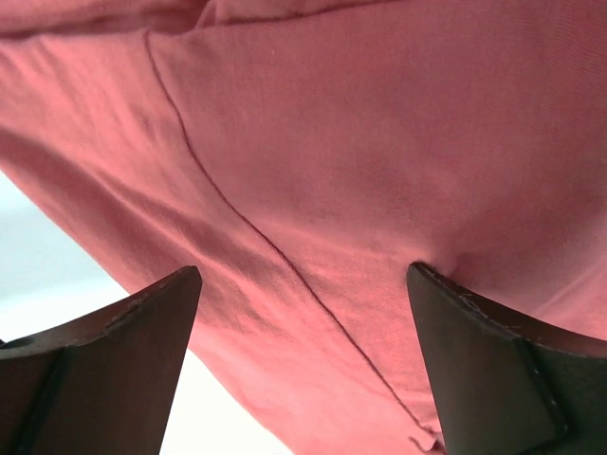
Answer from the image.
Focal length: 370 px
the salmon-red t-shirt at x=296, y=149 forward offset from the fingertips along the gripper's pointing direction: 1.8 cm
